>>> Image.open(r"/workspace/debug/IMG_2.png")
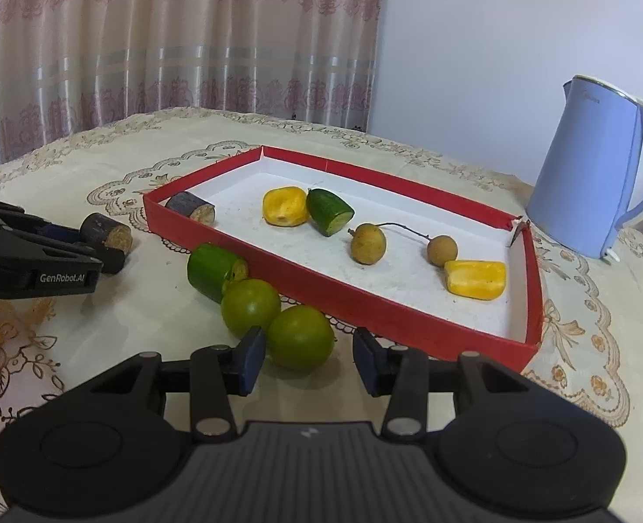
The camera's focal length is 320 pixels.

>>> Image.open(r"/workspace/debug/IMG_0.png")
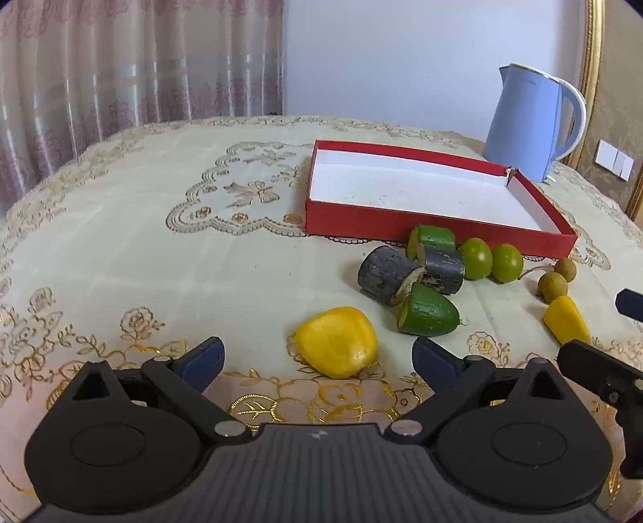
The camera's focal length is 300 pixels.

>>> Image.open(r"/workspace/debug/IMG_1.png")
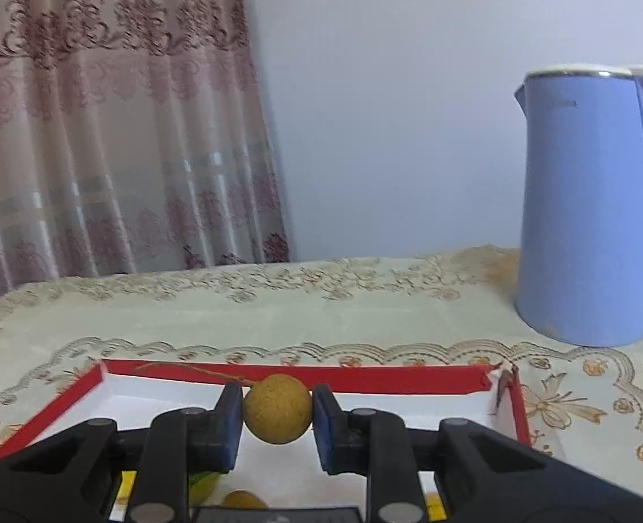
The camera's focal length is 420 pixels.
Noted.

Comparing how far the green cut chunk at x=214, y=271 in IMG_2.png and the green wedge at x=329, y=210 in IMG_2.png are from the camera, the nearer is the green cut chunk.
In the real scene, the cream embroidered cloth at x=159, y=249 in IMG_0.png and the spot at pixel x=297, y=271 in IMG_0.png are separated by 13.0 centimetres, point to point.
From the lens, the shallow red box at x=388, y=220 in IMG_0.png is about 25.4 centimetres away.
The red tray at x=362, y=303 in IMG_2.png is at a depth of 18.5 centimetres.
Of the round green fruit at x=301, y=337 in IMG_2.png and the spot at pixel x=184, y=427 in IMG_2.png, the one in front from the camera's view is the spot at pixel x=184, y=427 in IMG_2.png.
